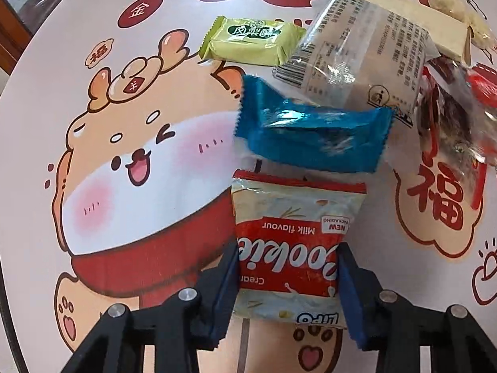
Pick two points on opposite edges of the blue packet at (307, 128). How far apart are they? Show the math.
Actual size ≈ 6.8 cm
Opposite edges: (239, 113), (384, 147)
Apparent size = √((384 - 239)² + (147 - 113)²) = 149 px
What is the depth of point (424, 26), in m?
0.139
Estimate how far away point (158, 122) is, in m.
0.139
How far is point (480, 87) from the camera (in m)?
0.104
